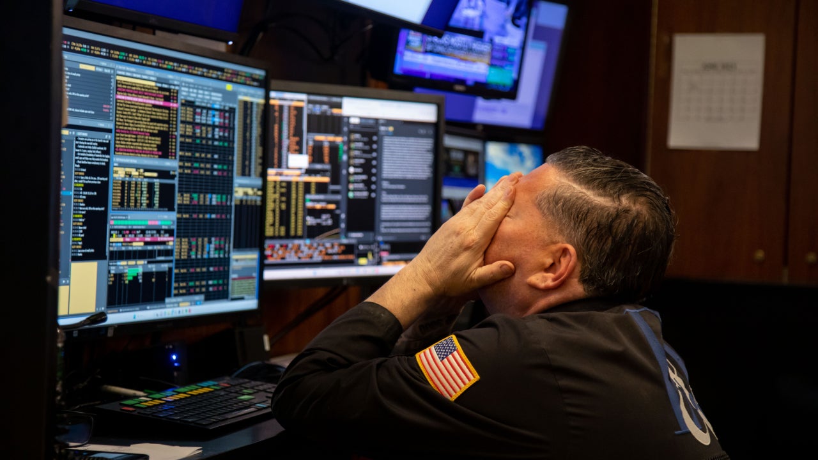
The man at (525, 343) lies at roughly 4.7 feet from the camera.
The keyboard at (192, 407) lies at roughly 5.2 feet from the camera.
Point (379, 120) lies at roughly 7.2 feet from the camera.
